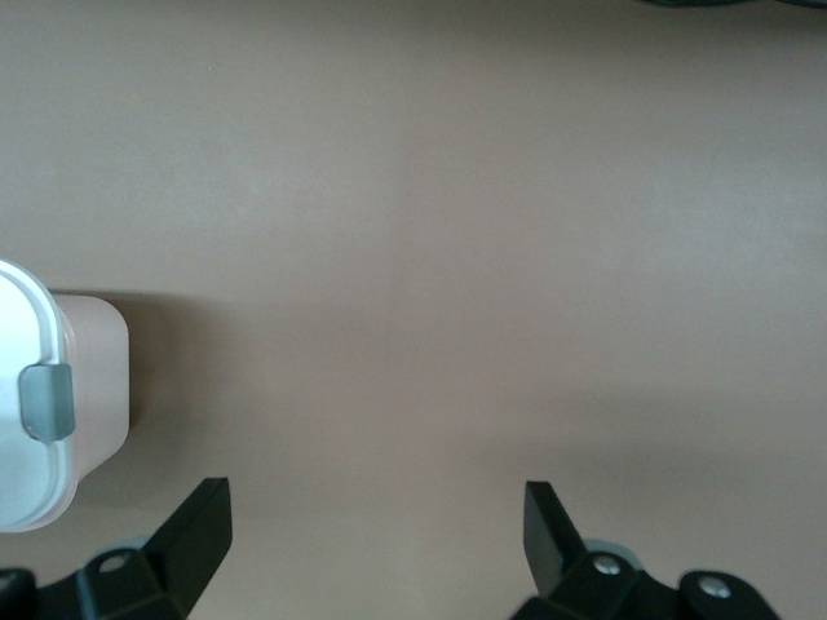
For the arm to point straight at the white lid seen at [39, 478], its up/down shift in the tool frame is 4.6 in down.
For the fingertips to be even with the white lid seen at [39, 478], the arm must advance 10.4 in.
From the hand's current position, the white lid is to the left.
